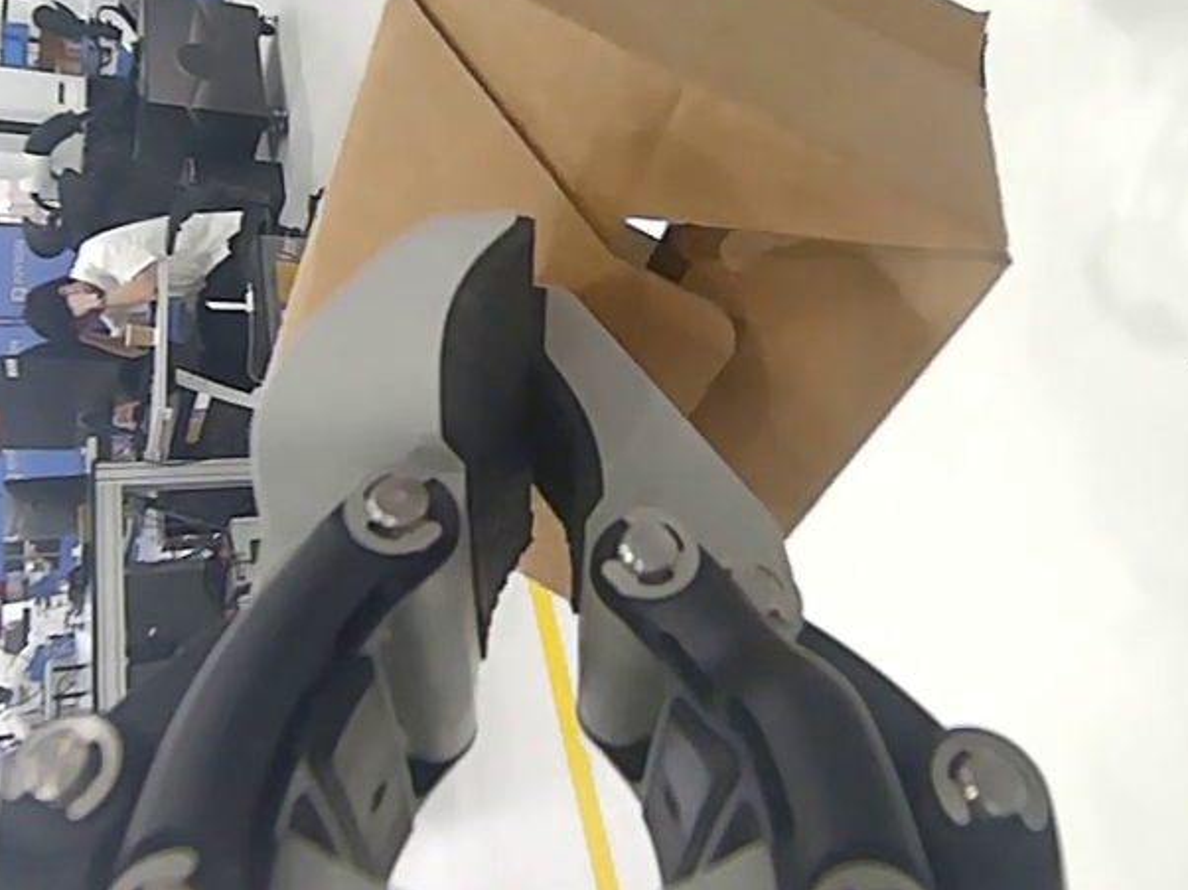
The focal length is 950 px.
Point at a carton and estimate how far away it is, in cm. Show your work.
Position in the image: (754, 99)
Edges: (367, 66), (984, 296)
Span in pixels = √((984 - 367)² + (296 - 66)²) = 658 px
True span ≈ 9.2 cm
Depth = focal length × true span / span in pixels = 950 × 9.2 / 658 = 13.3 cm
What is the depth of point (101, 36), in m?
4.690
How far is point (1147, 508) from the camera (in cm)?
42.8
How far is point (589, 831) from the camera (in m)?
2.050
